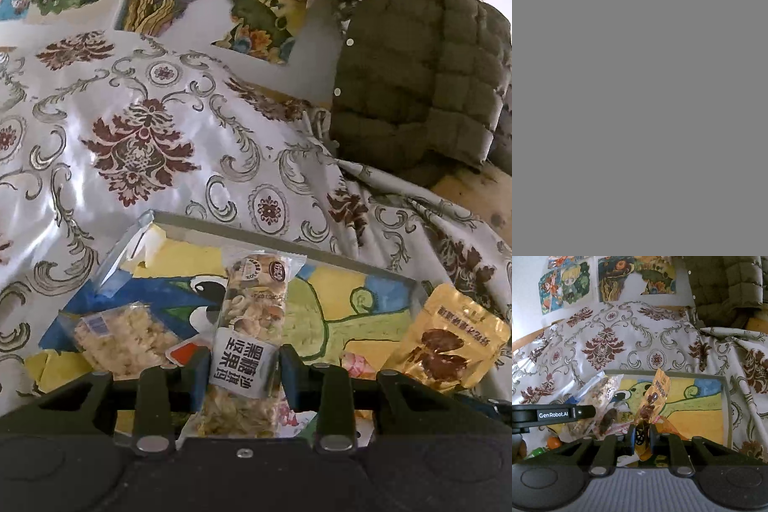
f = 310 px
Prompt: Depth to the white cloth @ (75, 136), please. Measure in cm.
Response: From where the picture was taken, the white cloth @ (75, 136) is about 34.8 centimeters away.

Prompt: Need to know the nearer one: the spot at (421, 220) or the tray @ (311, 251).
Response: Comparing the spot at (421, 220) and the tray @ (311, 251), the smaller distance from the camera belongs to the tray @ (311, 251).

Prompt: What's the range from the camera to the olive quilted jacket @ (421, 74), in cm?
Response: From the lens, the olive quilted jacket @ (421, 74) is about 51.1 centimeters away.

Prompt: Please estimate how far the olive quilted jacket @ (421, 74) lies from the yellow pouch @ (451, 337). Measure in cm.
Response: The direct distance between the olive quilted jacket @ (421, 74) and the yellow pouch @ (451, 337) works out to 60.8 centimeters.

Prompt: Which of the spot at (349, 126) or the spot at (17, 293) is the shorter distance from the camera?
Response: The nearer to the camera, of the spot at (349, 126) and the spot at (17, 293), is the spot at (17, 293).

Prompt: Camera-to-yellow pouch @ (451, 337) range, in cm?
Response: The depth of the yellow pouch @ (451, 337) is 15.8 centimeters.

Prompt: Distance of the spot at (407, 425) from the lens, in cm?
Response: From the lens, the spot at (407, 425) is about 6.1 centimeters away.

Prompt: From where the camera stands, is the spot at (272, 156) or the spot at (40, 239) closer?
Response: In this photo, of the spot at (272, 156) and the spot at (40, 239), the one closer to the camera is the spot at (40, 239).

